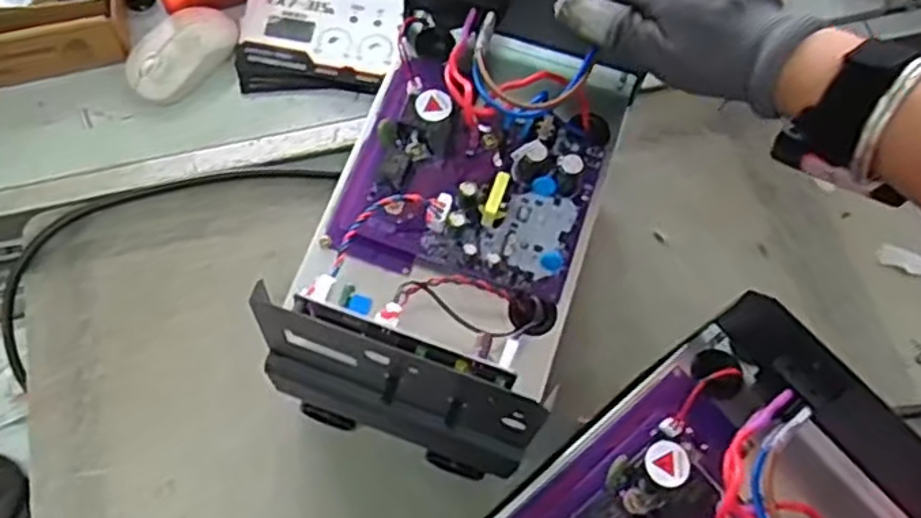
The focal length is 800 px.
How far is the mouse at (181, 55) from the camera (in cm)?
65.4
